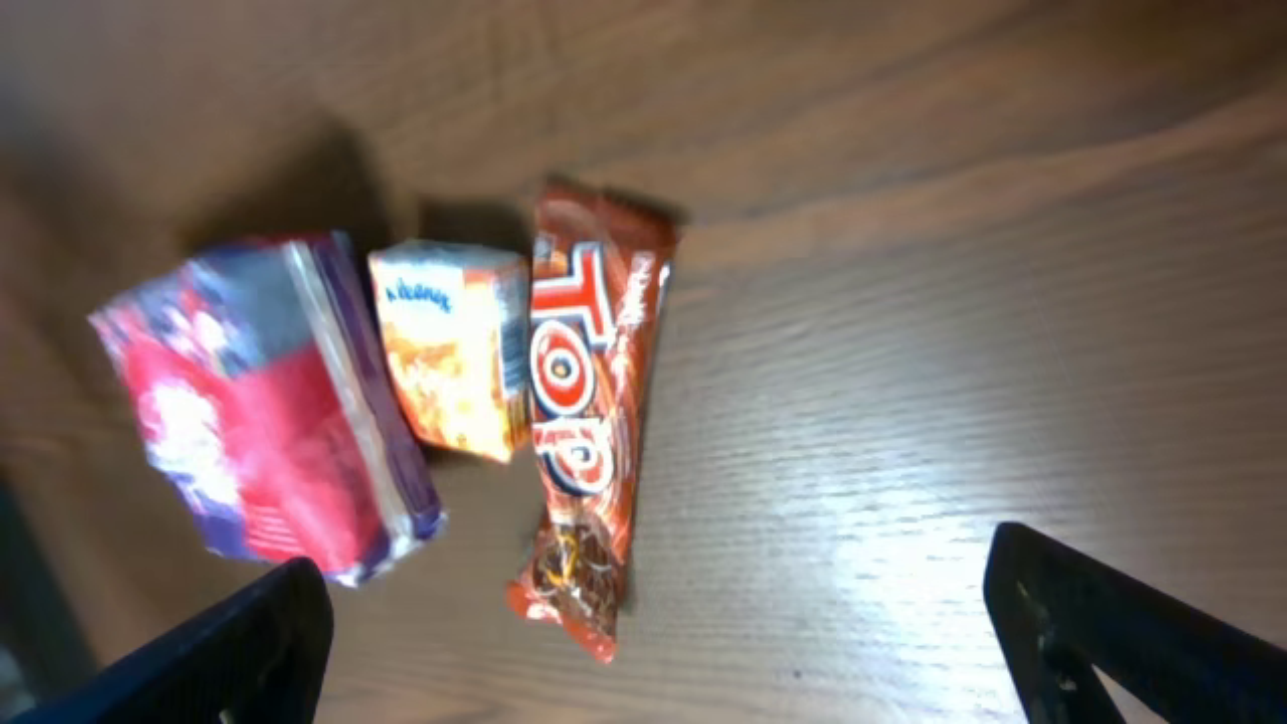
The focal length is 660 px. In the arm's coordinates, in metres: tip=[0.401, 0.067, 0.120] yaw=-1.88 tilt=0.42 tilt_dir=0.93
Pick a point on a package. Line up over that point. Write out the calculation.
Package: at (238, 338)
Spot straight below the gripper: (799, 360)
Error right in the image ≈ -0.166 m
Error up in the image ≈ 0.006 m
Image right, in the arm's axes = (cos(yaw), sin(yaw)) = (cos(-1.88), sin(-1.88)) = (-0.304, -0.953)
Image up, in the arm's axes = (-sin(yaw), cos(yaw)) = (0.953, -0.304)
Move = error right × image right + error up × image up = -0.166 × (-0.304, -0.953) + 0.006 × (0.953, -0.304) = (0.056, 0.156) m
Goal = tip + move = (0.401, 0.067) + (0.056, 0.156) = (0.457, 0.223) m
Length of the move = √(0.056² + 0.156²) = 0.166 m
Lined up to begin with (within 0.02 m)? 0.166 ≥ 0.02, so no
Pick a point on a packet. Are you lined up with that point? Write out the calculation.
Packet: at (606, 242)
Spot straight below the gripper: (799, 360)
Error right in the image ≈ -0.063 m
Error up in the image ≈ 0.036 m
Image right, in the arm's axes = (cos(yaw), sin(yaw)) = (cos(-1.88), sin(-1.88)) = (-0.304, -0.953)
Image up, in the arm's axes = (-sin(yaw), cos(yaw)) = (0.953, -0.304)
Move = error right × image right + error up × image up = -0.063 × (-0.304, -0.953) + 0.036 × (0.953, -0.304) = (0.053, 0.049) m
Goal = tip + move = (0.401, 0.067) + (0.053, 0.049) = (0.454, 0.116) m
Length of the move = √(0.053² + 0.049²) = 0.072 m
Lined up (within 0.02 m)? 0.072 ≥ 0.02, so no
